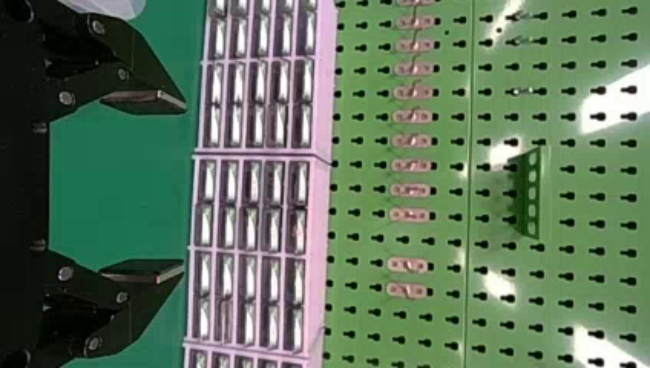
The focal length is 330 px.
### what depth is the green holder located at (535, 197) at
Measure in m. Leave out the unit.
0.571

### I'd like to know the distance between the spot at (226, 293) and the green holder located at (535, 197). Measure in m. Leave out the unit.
0.561

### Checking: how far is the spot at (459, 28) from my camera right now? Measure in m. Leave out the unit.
0.669

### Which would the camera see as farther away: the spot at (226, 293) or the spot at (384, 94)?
spot at (384, 94)

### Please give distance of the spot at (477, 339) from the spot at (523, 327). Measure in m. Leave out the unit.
0.087

